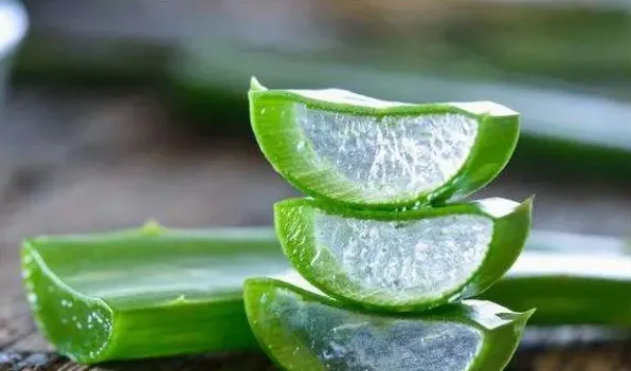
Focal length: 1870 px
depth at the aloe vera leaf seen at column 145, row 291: 42.6cm
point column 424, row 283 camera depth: 38.6cm
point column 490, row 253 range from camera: 37.7cm
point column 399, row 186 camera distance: 38.7cm
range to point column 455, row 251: 38.2cm
